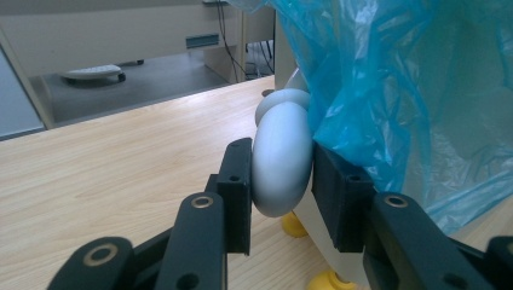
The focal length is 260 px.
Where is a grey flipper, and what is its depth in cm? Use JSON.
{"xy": [281, 160], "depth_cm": 8.7}
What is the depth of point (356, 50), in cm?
7.7
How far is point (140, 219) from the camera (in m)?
0.305
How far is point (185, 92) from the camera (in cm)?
179.9
